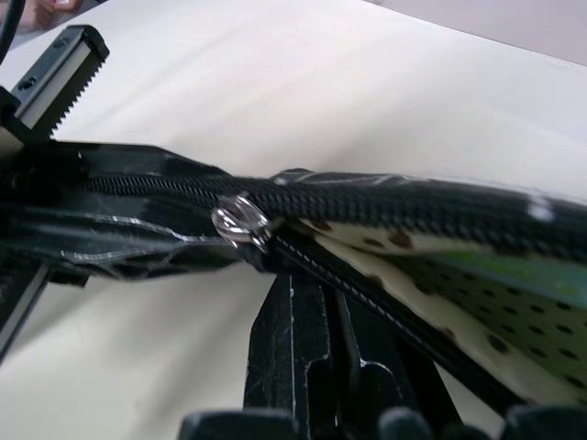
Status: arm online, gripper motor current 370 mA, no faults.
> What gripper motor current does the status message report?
The reported gripper motor current is 370 mA.
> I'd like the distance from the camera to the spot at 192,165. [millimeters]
83 mm
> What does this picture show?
It shows a close-up of a partly open black-zippered pouch with a spotted lining, held by black grippers above a white surface.
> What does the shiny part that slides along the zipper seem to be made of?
It seems to be made of metal.
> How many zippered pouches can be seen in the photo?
There is one zippered pouch.
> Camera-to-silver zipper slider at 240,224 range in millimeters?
61 mm
